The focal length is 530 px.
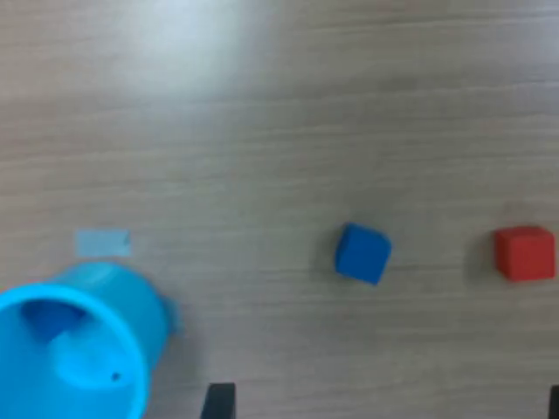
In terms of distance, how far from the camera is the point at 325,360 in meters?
0.344

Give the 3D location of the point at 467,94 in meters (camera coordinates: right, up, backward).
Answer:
(0.109, 0.067, -0.310)

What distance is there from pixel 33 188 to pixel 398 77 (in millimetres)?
229

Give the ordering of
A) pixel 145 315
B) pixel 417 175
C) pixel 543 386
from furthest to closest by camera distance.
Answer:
pixel 543 386 > pixel 417 175 > pixel 145 315

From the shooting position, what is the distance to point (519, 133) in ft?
1.027

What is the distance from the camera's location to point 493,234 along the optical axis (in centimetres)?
32.5

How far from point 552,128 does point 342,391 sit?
0.205 metres

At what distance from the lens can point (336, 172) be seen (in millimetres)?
321

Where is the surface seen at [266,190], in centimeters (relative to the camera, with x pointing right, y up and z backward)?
(-0.7, 1.3, -32.5)

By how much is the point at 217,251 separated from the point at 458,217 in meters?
0.149

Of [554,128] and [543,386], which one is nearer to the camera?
[554,128]

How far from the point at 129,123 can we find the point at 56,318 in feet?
0.412

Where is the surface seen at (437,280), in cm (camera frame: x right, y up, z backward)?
(9.8, -4.3, -33.1)

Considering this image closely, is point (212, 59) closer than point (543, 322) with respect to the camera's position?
Yes

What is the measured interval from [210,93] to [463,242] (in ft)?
0.580

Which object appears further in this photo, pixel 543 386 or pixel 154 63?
pixel 543 386

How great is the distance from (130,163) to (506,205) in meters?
0.227

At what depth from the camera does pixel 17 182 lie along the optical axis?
0.330 meters

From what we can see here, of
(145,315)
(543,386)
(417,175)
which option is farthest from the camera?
(543,386)

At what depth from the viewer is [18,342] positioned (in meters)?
0.317

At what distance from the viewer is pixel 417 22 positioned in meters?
0.304

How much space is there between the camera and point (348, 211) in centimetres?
32.5

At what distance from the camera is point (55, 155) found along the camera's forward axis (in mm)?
326
